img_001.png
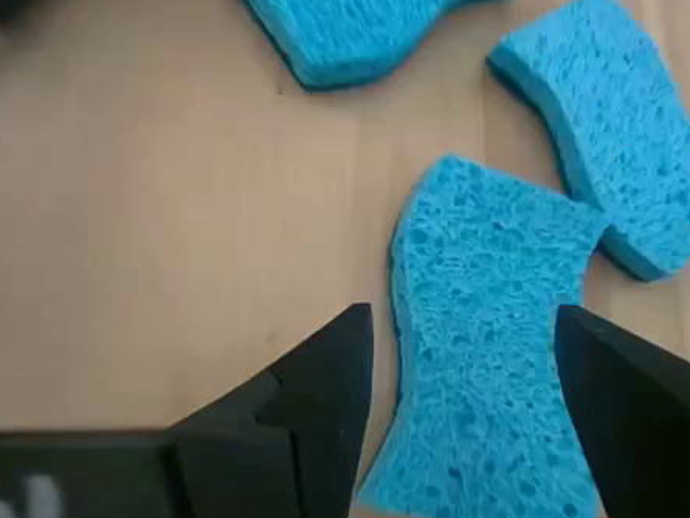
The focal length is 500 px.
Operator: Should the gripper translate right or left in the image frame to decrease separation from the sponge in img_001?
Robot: Right
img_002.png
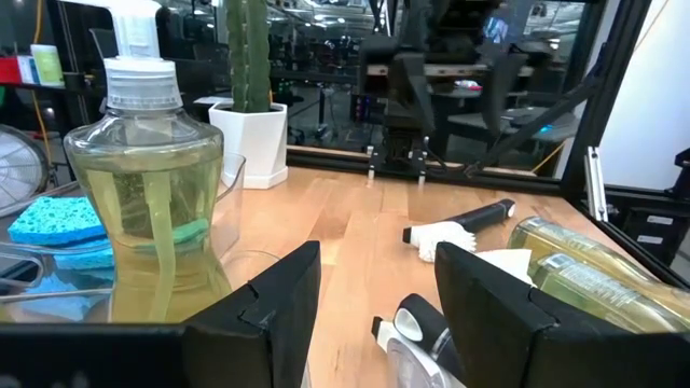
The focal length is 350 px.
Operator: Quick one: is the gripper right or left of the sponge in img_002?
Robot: Right
